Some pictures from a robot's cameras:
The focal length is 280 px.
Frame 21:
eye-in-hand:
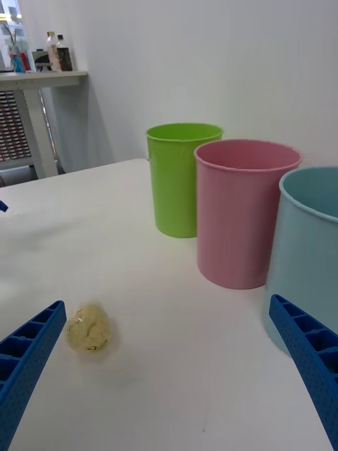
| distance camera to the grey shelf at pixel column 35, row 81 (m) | 1.41 |
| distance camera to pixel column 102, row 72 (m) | 1.30 |
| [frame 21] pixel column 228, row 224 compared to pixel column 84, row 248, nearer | pixel column 228, row 224 |
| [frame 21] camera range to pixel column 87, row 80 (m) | 1.52 |
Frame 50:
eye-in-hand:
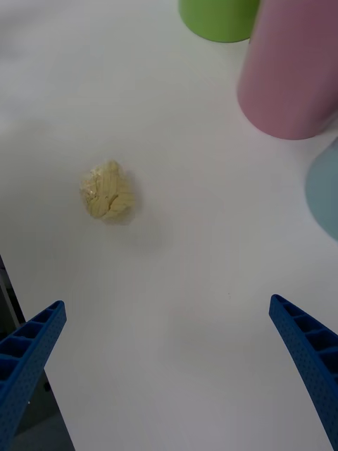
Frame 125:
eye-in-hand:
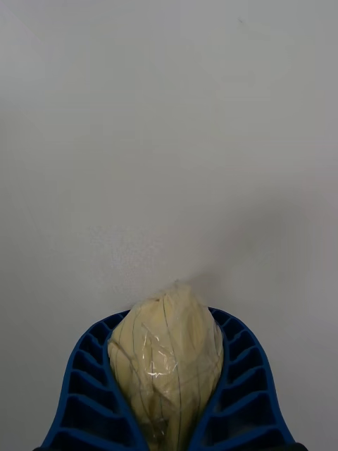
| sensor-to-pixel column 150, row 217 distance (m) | 0.16 |
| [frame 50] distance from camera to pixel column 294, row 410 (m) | 0.31 |
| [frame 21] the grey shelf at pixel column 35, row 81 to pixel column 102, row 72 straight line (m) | 0.39 |
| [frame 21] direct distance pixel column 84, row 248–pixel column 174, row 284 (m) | 0.23 |
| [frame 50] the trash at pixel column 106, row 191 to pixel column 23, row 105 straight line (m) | 0.23 |
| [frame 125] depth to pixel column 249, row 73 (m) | 0.17 |
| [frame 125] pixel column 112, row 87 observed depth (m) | 0.17 |
